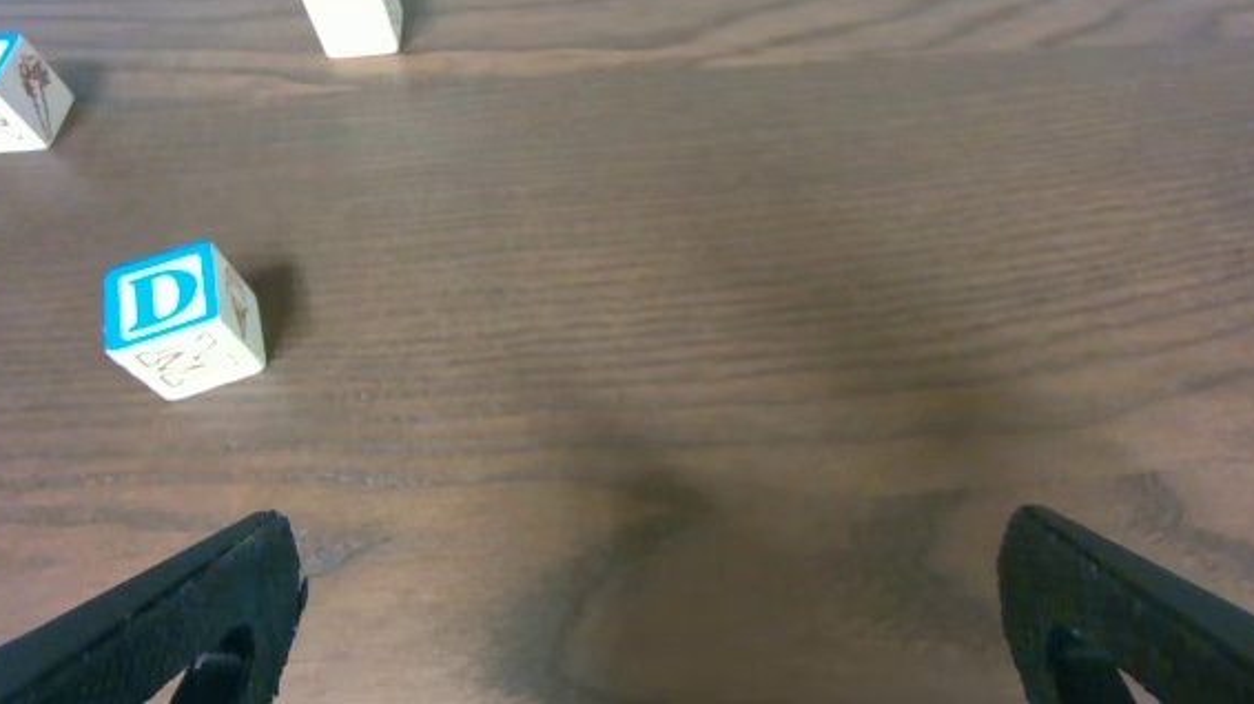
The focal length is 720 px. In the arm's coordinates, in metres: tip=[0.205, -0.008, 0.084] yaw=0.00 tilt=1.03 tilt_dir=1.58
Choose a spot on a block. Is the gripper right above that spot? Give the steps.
Block: pixel (184, 339)
Spot straight below the gripper: (645, 669)
Error right in the image ≈ -0.125 m
Error up in the image ≈ 0.076 m
Image right, in the arm's axes = (cos(yaw), sin(yaw)) = (cos(0.00), sin(0.00)) = (1.000, 0.000)
Image up, in the arm's axes = (-sin(yaw), cos(yaw)) = (0.000, 1.000)
Move = error right · image right + error up · image up = -0.125 · (1.000, 0.000) + 0.076 · (0.000, 1.000) = (-0.125, 0.076) m
New position = tip + move = (0.205, -0.008) + (-0.125, 0.076) = (0.080, 0.068) m
Length of the move = √((-0.125)² + 0.076²) = 0.146 m
Lined up (within 0.02 m)? 0.146 ≥ 0.02, so no
